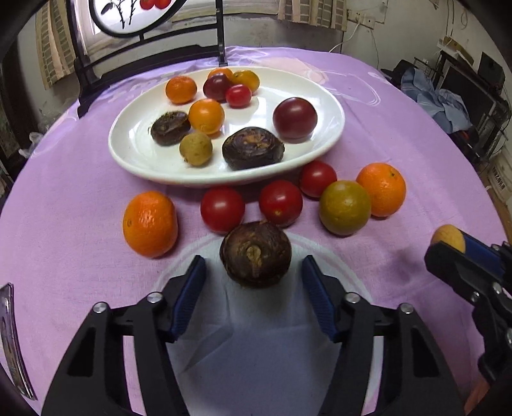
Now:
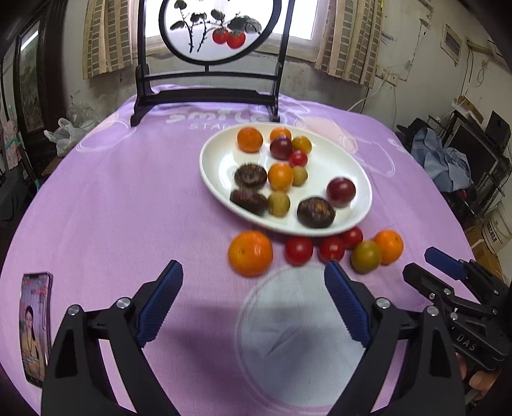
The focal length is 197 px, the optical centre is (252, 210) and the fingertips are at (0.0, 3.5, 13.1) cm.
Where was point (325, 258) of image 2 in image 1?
[265, 215]
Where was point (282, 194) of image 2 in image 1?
[199, 133]
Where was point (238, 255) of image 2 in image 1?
[126, 228]
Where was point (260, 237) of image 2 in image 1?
[155, 199]
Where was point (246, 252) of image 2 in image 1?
[132, 223]
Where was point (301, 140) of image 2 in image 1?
[242, 73]
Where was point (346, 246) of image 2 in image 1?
[307, 194]
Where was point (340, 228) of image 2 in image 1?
[287, 163]
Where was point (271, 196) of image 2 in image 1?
[183, 140]
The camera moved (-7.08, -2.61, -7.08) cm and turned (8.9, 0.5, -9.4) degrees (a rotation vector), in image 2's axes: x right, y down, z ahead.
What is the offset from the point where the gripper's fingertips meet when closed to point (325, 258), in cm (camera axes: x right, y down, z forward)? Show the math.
Same point in image 1: (265, 215)
Lens distortion: too large to triangulate
Estimated depth: about 19.4 cm
Right of the camera: about 7.6 cm
Down from the camera: about 5.0 cm
From the fingertips = (right, down, depth) - fingertips = (7.6, 5.0, 19.4) - (0.0, 3.5, 13.1) = (7.6, 1.5, 6.3) cm
If I closed now, would that point be between the fingertips? no
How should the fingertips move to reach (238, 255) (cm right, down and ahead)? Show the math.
Same point in image 1: (126, 228)
Lens distortion: too large to triangulate
Estimated depth: about 17.6 cm
Right of the camera: about -1.4 cm
Down from the camera: about 4.0 cm
From the fingertips = (right, down, depth) - fingertips = (-1.4, 4.0, 17.6) - (0.0, 3.5, 13.1) = (-1.4, 0.5, 4.5) cm
If I closed now, would that point be between the fingertips? no
